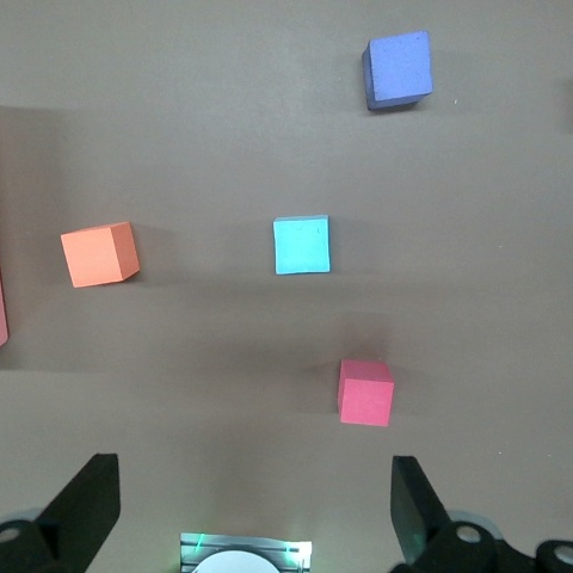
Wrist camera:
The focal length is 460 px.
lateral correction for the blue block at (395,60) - Right.
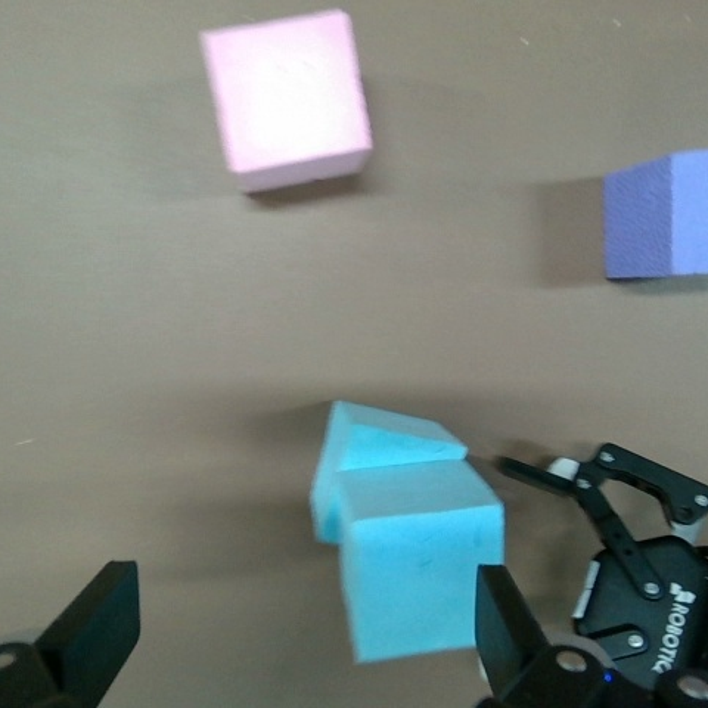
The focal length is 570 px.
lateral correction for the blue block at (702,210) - Right.
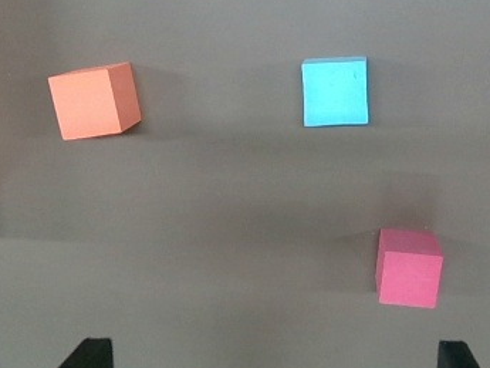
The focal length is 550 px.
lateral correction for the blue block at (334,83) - Right.
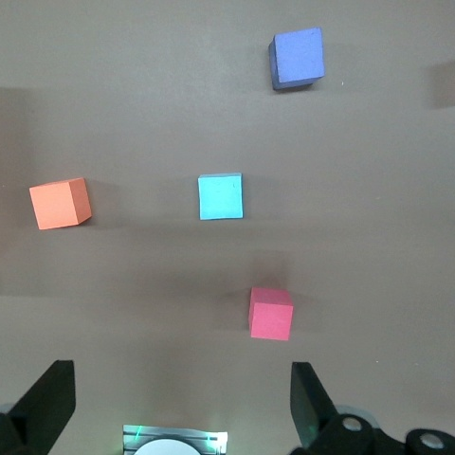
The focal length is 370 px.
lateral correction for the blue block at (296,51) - Right.
